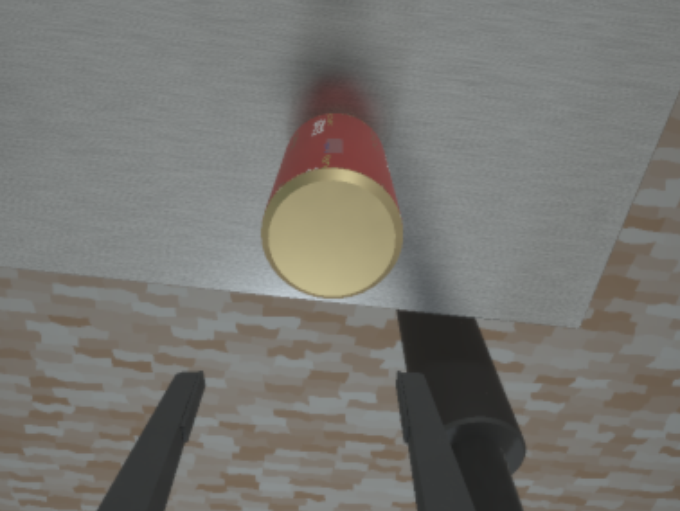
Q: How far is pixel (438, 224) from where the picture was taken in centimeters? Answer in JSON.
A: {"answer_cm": 36.8}
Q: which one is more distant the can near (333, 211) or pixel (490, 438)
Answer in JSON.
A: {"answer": "pixel (490, 438)"}
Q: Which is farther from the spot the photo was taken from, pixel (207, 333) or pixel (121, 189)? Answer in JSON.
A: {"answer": "pixel (207, 333)"}
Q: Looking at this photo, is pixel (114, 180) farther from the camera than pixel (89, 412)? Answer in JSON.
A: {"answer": false}
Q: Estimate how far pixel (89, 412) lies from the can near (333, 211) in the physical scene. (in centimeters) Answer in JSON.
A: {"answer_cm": 142.9}
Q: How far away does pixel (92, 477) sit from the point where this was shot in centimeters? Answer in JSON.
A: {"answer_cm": 151.9}
